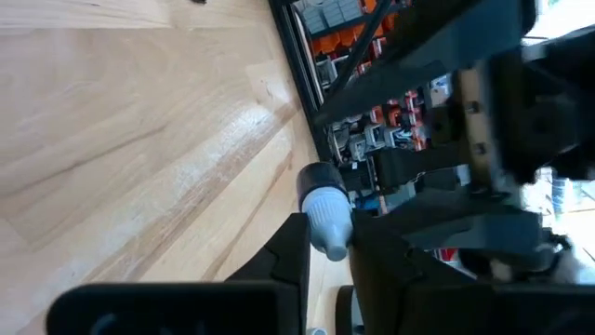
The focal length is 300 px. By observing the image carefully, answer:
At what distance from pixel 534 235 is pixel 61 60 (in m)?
0.24

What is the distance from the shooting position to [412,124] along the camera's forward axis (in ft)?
6.67

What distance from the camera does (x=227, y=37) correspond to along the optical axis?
336mm

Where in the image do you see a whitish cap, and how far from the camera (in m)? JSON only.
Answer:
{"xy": [322, 200], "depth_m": 0.100}

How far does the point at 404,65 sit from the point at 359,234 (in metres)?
0.07

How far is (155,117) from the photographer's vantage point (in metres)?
0.21

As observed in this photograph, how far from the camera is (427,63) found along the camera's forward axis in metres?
0.11

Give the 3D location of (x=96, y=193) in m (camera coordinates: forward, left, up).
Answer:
(0.161, 0.110, -0.013)

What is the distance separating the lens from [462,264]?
16.8 cm

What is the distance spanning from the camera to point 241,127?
0.32 meters

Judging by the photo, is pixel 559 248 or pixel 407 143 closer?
pixel 559 248

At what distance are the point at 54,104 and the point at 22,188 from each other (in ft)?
0.15

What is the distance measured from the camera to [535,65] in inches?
4.92

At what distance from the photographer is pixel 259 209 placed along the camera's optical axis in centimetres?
32.7

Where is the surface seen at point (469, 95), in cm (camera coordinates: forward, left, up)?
(13.7, -7.8, 3.4)

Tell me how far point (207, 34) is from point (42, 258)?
24.2 centimetres

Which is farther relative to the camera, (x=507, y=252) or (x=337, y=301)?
(x=337, y=301)

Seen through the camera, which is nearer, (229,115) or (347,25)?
(229,115)
